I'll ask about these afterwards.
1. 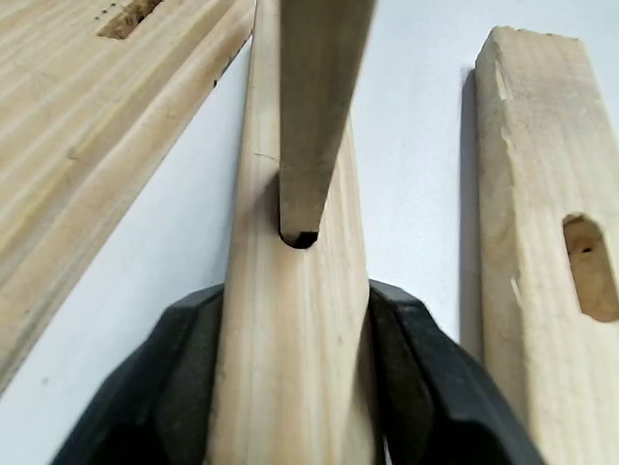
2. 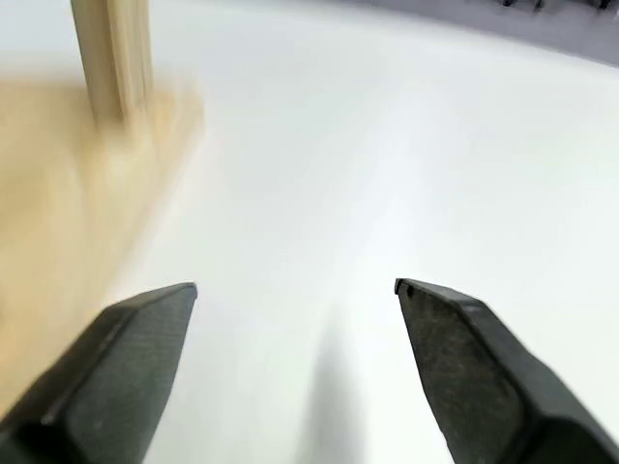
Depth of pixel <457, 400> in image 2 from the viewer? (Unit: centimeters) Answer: 6.5
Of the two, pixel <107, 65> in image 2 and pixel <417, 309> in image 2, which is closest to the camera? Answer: pixel <417, 309> in image 2
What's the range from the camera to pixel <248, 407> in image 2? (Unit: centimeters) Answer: 11.3
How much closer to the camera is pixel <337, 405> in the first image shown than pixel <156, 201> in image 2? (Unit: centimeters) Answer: 10.0
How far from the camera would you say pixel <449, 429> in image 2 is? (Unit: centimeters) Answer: 6.8
